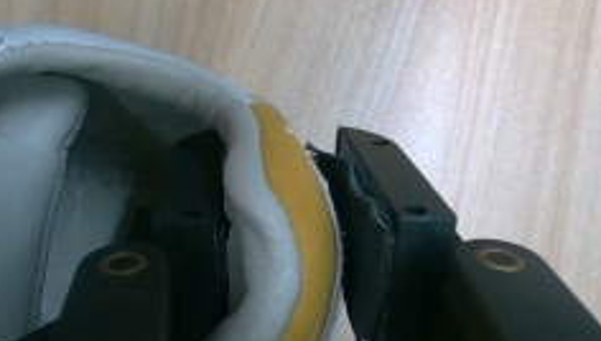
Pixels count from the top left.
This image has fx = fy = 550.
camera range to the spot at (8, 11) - 14cm.
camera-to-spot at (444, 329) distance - 8cm.
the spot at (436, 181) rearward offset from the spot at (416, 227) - 6cm.
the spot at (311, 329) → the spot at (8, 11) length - 11cm.
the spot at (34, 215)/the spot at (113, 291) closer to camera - The spot at (113, 291).
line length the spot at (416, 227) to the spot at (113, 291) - 4cm.
